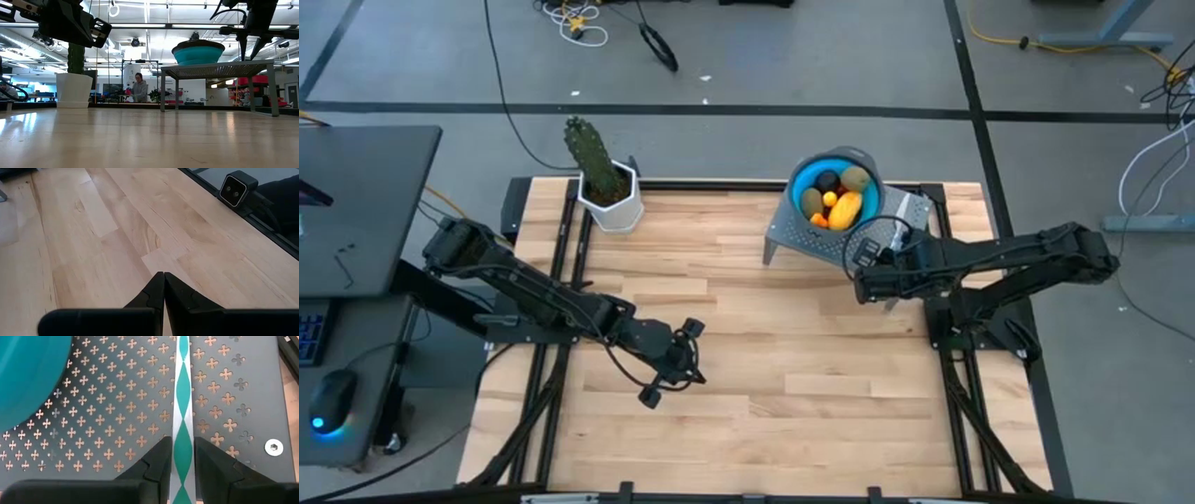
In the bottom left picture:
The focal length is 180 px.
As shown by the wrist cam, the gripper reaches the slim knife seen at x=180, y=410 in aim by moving up.
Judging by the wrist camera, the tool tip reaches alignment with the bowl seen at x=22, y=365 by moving up.
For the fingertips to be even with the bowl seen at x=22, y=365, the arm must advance 0.6 cm.
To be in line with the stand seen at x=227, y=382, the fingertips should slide 2.6 cm to the right.
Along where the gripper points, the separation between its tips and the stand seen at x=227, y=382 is 1.7 cm.
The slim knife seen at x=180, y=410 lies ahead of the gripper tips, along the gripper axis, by 1.1 cm.
